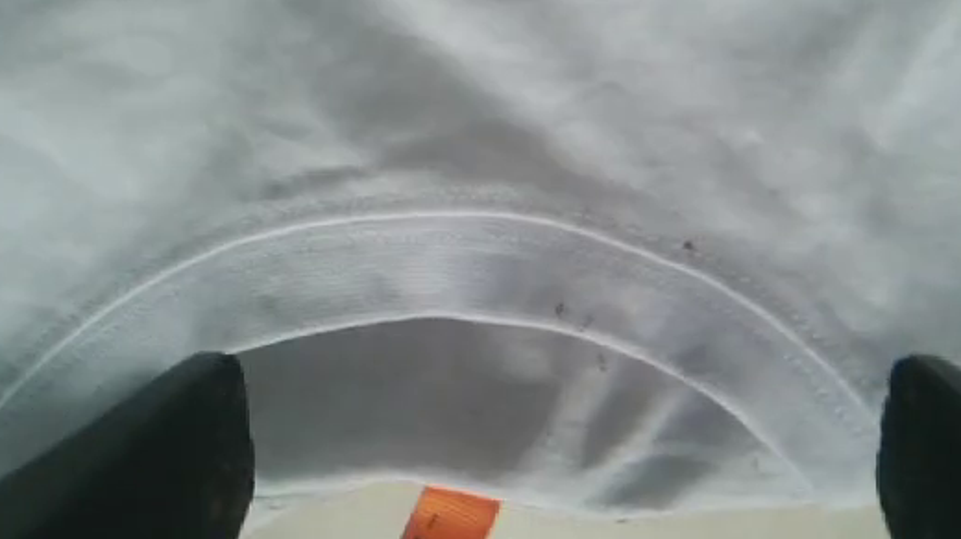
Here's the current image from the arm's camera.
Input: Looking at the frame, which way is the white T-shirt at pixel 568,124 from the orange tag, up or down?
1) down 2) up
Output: 2
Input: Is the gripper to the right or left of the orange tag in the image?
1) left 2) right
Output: 2
